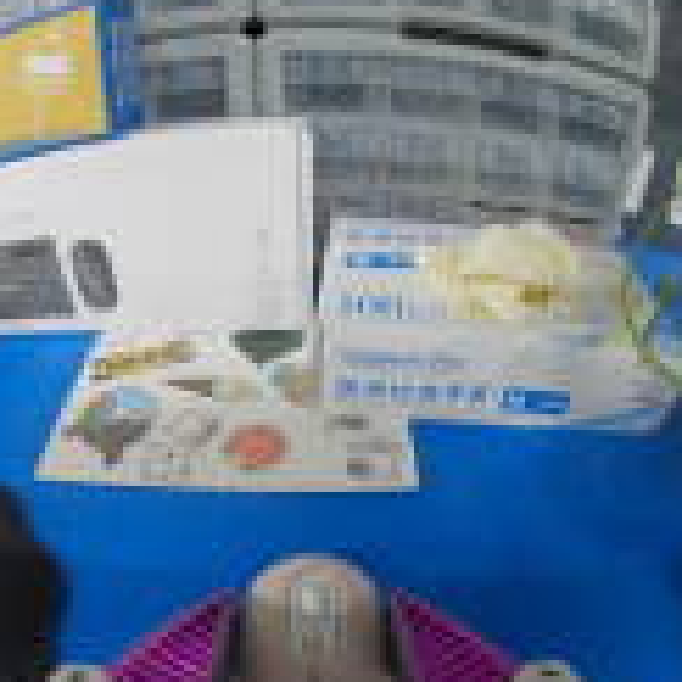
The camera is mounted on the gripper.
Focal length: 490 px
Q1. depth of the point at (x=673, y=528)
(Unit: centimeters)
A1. 21.5 cm

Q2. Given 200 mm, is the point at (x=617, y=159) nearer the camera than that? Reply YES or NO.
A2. NO

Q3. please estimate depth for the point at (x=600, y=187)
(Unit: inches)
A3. 13.1 in

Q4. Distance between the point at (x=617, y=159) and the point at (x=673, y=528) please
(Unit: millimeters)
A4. 266 mm

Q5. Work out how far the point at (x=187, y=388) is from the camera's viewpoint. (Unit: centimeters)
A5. 28.7 cm

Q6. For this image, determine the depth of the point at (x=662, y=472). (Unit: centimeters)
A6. 24.8 cm

